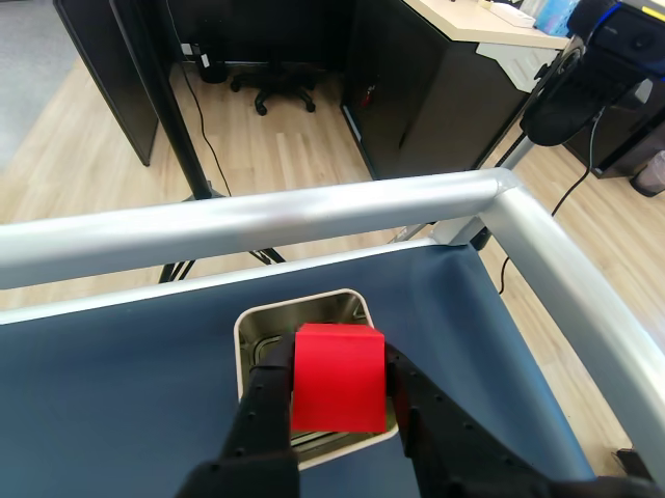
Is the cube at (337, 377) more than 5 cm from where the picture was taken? Yep.
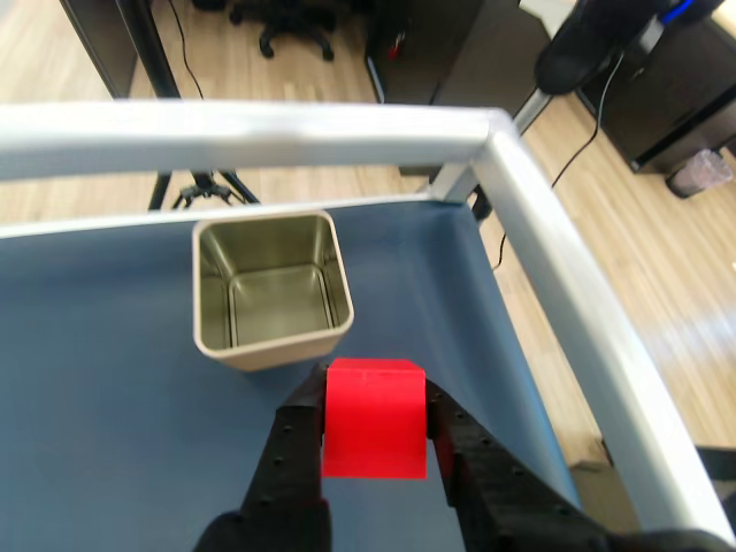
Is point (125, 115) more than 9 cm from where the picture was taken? Yep.
